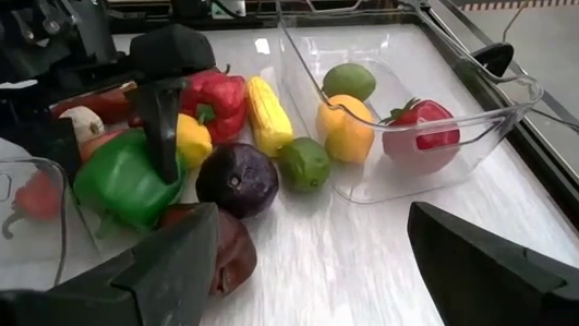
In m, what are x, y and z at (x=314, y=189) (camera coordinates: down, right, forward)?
(0.024, 0.022, 0.325)

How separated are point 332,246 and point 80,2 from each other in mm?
258

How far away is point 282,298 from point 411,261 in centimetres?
11.2

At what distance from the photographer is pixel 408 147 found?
0.937 feet

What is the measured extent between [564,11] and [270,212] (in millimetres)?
3525

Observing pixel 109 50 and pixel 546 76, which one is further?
pixel 546 76

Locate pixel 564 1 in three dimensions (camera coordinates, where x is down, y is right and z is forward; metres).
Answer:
(-1.317, 2.238, 2.927)

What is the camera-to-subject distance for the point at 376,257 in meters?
0.299

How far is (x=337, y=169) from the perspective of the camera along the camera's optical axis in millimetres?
356

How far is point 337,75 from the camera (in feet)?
1.316

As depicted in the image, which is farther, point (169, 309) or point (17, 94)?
point (17, 94)

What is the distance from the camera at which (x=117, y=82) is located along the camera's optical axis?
243 mm

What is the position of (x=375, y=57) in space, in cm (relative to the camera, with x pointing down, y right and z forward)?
(-15.2, 12.3, 51.2)

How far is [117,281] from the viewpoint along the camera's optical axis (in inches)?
2.43

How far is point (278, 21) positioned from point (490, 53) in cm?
30.6

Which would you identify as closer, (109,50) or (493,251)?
(493,251)

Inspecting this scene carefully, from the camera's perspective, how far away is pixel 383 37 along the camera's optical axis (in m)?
0.552

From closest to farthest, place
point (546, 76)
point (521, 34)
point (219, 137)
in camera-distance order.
1. point (219, 137)
2. point (546, 76)
3. point (521, 34)

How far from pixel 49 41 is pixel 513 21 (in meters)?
3.169

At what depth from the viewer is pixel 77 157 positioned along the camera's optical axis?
0.281 meters

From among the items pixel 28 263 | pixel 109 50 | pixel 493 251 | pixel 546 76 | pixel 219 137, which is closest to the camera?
pixel 493 251

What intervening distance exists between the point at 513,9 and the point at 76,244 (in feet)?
11.168

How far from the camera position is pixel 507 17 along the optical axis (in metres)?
2.693
